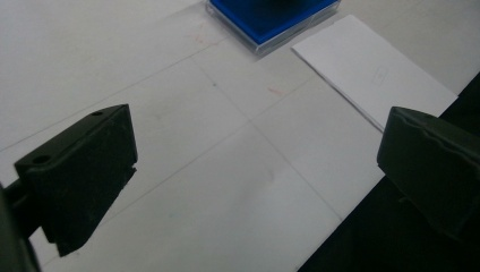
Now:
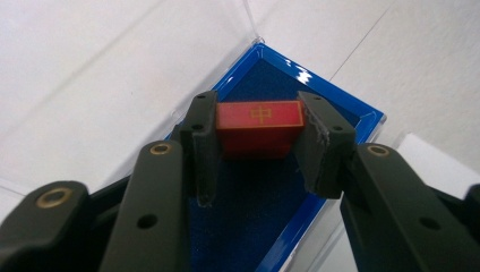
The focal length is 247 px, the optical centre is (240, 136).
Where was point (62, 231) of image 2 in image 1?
on the gripper
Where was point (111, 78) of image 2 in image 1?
out of view
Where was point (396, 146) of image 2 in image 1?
[344, 17]
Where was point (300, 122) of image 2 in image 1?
out of view
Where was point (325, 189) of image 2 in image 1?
out of view
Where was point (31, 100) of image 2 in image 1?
out of view
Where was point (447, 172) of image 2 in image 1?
[363, 29]
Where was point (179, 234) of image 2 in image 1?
on the gripper
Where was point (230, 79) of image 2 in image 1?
out of view
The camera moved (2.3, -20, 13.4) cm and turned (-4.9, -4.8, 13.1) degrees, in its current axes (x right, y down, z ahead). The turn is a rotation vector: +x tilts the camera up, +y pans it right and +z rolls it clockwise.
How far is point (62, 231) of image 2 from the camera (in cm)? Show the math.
In image 1: it moves with the camera, so can't triangulate
Estimated depth ≈ 5.0 cm
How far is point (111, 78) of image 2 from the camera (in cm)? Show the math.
In image 1: out of view, so can't triangulate
Estimated depth ≈ 16.8 cm
